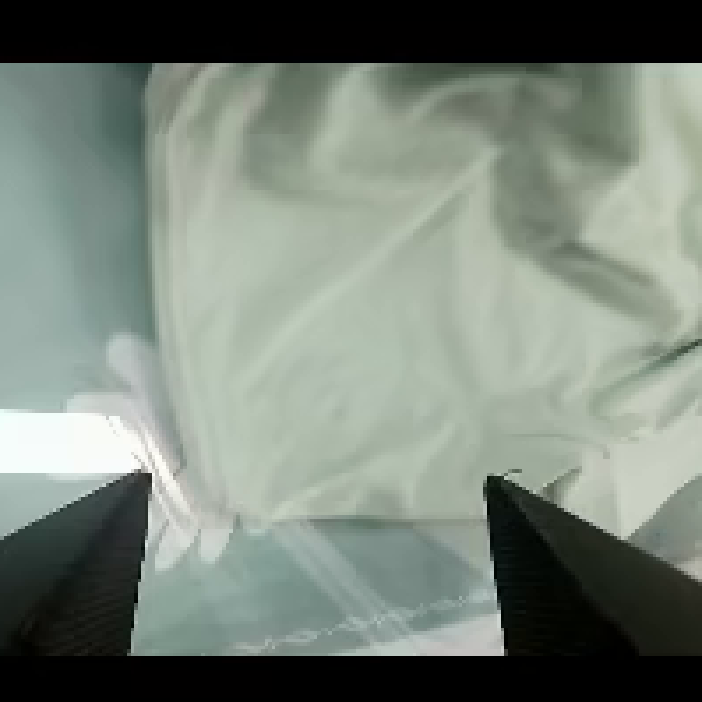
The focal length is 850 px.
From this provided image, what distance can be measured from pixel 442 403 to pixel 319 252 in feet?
0.372

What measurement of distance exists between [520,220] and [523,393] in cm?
9.2

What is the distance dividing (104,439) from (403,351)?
0.123 metres

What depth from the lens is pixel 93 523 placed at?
0.097m

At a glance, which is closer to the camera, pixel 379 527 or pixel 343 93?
pixel 343 93

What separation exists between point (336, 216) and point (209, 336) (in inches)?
2.22

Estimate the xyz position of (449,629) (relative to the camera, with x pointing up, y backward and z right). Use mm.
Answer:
(-158, -478, 56)

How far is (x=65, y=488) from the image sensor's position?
0.831 ft

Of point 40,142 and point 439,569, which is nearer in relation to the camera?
point 40,142

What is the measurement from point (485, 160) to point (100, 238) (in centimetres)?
14.5

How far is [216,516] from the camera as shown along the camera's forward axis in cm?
30.1

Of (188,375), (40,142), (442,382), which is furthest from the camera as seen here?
(442,382)

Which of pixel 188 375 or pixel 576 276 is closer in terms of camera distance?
pixel 188 375

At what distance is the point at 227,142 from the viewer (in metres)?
0.236

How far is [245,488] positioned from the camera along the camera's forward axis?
0.303m

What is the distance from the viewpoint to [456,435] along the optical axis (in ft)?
1.250

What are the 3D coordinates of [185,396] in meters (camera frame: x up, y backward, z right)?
(-0.014, -0.265, -0.052)

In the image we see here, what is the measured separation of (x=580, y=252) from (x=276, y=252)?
156 millimetres

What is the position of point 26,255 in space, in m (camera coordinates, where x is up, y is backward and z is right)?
(0.024, -0.212, -0.082)

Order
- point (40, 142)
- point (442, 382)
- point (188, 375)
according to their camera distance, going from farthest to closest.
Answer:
point (442, 382) → point (188, 375) → point (40, 142)

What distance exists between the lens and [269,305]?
27.1 cm

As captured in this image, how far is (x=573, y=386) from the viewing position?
0.411 m

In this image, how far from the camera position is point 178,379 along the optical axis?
0.853ft
